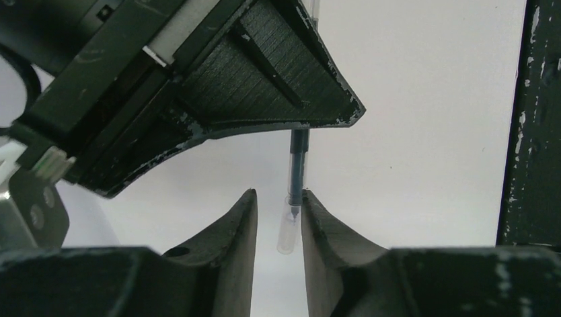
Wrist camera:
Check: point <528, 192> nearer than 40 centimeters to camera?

Yes.

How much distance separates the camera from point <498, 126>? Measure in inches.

Roughly 10 inches.

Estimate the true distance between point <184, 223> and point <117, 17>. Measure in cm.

Roughly 50 centimeters.

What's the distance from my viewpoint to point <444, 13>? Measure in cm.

Roughly 24 centimeters.

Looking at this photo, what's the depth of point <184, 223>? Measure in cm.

Roughly 53 centimeters.

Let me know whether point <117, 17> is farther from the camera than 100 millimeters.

No.

